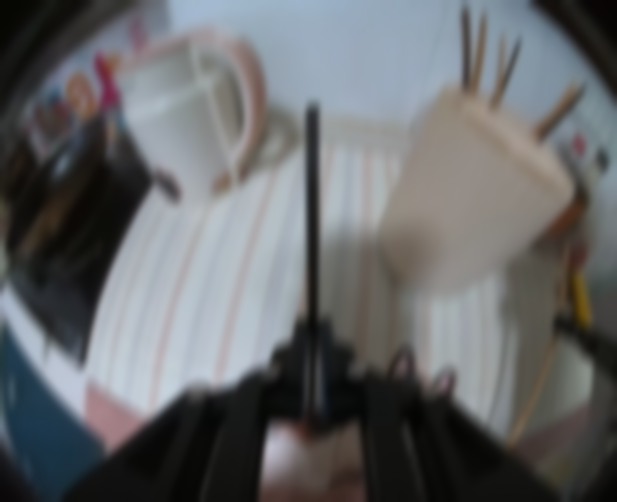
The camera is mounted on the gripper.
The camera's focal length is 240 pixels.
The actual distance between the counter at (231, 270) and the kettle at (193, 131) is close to 18 cm.
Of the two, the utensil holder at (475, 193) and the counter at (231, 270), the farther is the counter.
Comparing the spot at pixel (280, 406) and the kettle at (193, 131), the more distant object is the kettle at (193, 131).
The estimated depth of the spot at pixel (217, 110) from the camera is 22 cm.
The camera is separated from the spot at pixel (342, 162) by 37 cm.
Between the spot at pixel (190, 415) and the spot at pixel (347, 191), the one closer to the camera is the spot at pixel (190, 415).
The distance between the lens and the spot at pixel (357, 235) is 30 cm.
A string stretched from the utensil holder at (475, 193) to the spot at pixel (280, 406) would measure 17 cm.
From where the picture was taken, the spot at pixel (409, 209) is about 20 cm away.
